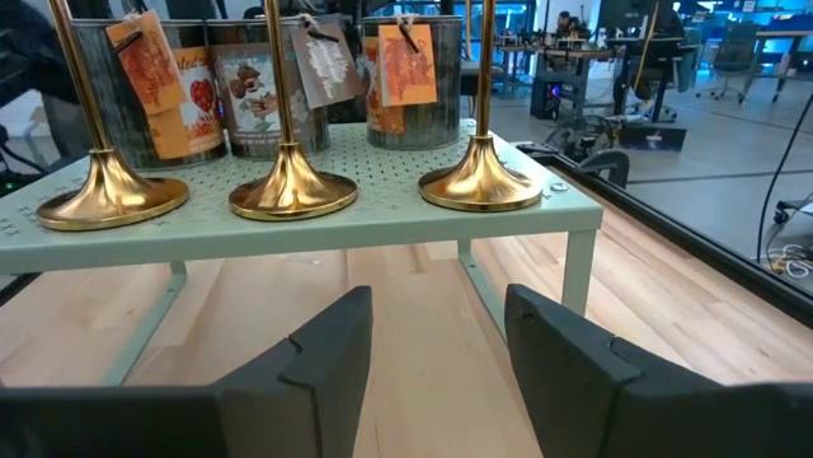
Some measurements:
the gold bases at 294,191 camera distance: 199 mm
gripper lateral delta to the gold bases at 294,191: 64 mm left
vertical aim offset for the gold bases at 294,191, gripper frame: 3 mm up
